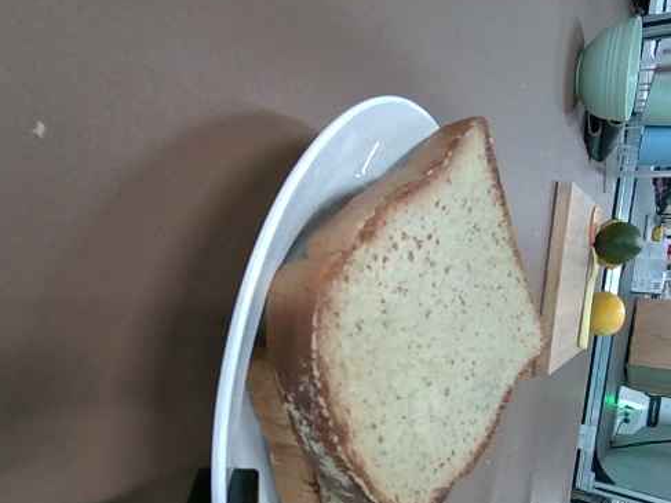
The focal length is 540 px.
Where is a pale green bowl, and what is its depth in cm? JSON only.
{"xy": [606, 72], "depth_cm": 62.5}
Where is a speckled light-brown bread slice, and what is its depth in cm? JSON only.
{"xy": [405, 327], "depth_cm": 17.5}
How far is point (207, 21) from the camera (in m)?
0.16
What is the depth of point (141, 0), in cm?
14.0
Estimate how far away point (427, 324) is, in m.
0.18
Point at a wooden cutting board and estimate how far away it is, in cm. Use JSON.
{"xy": [573, 206], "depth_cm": 65.5}
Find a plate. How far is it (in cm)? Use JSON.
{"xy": [374, 134], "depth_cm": 19.1}
